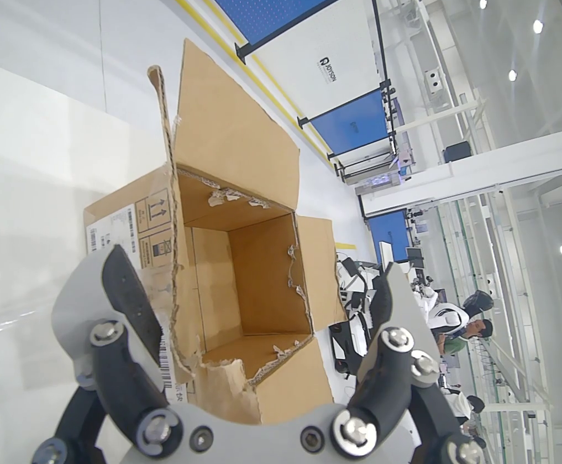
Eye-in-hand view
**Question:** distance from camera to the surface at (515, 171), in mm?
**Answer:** About 4593 millimetres from the camera.

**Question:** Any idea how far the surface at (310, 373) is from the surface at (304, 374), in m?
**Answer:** Around 0.025 metres.

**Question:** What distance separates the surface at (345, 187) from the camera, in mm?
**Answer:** Approximately 5498 millimetres.

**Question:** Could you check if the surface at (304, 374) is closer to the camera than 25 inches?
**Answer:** Yes.

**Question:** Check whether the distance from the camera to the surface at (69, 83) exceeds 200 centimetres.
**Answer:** No.

